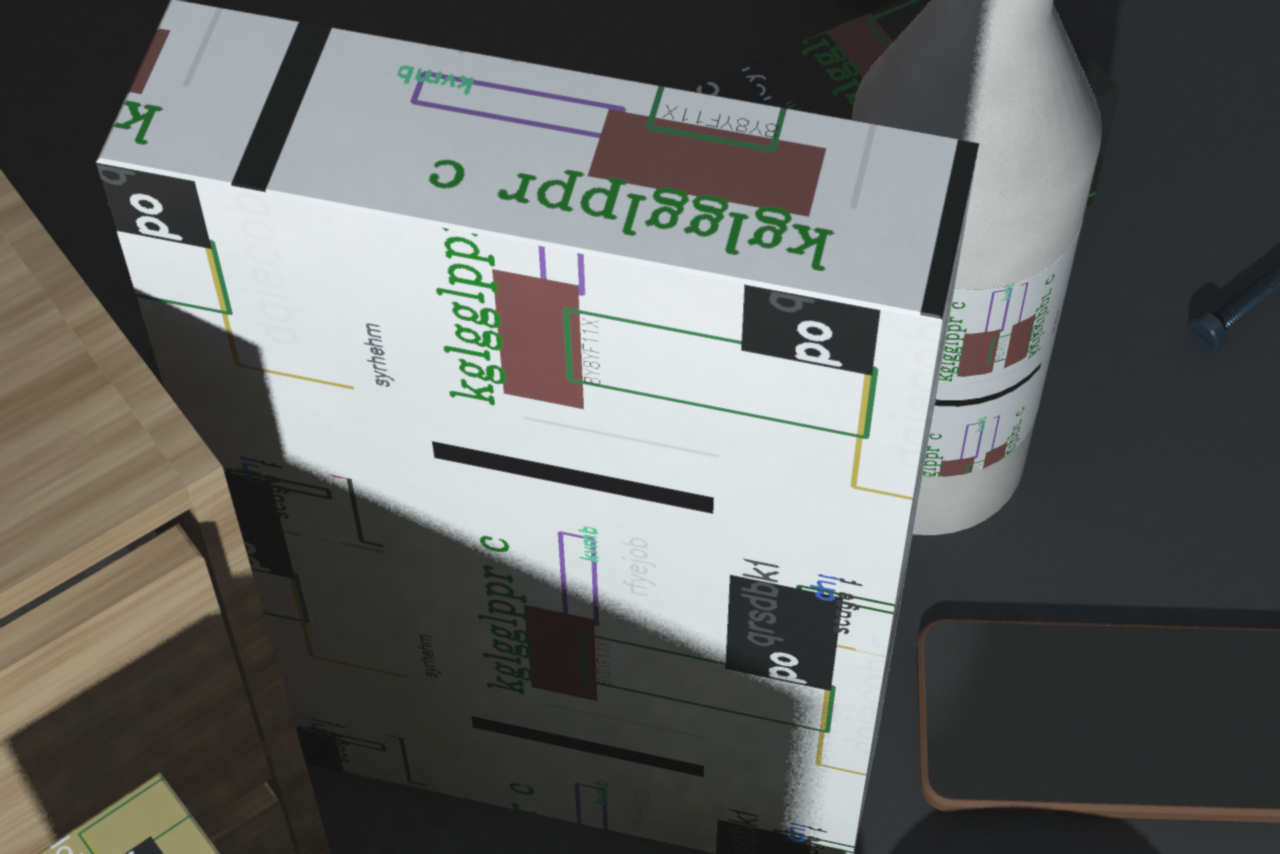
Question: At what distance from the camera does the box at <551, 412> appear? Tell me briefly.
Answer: Approximately 613 mm.

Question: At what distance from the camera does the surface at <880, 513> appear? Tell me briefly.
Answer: Approximately 616 mm.

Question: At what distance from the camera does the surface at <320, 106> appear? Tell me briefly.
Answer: Approximately 577 mm.

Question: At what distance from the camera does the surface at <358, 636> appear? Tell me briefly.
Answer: Approximately 745 mm.

